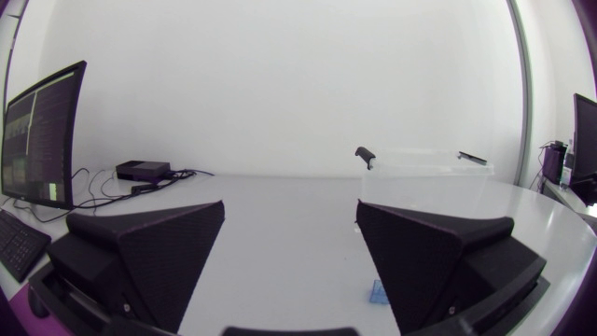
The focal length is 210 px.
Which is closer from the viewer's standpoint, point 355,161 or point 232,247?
point 232,247

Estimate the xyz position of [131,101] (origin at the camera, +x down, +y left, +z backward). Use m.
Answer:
(-0.239, 0.745, -0.769)

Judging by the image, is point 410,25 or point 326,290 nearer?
point 326,290

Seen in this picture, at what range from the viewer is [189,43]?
72.1 centimetres

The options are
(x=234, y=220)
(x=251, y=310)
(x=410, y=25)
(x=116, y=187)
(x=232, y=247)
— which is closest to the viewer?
(x=251, y=310)

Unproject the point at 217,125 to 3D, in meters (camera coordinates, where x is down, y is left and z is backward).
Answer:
(-0.103, 0.279, -0.783)

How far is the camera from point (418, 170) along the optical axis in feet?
0.940

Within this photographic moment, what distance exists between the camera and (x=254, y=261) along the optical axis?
0.332 meters

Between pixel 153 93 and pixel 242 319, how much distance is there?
90.5 centimetres

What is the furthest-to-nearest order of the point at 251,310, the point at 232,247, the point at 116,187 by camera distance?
the point at 116,187
the point at 232,247
the point at 251,310

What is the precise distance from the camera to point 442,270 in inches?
1.62

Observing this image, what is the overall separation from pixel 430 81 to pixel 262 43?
2.332 feet

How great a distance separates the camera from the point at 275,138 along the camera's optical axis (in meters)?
0.787

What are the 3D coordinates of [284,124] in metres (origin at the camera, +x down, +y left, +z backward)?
(-0.102, 0.018, -0.777)

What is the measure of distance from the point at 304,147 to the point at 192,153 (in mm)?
456

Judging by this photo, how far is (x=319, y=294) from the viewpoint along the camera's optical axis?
257 millimetres

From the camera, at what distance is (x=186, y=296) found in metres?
0.061

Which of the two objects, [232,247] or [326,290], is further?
[232,247]

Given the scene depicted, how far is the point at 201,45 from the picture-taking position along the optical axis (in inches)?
28.46

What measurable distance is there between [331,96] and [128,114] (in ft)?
3.028

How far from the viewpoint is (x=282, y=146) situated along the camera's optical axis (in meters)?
0.792

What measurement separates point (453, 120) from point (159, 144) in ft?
4.359

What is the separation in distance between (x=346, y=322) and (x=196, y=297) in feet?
0.694
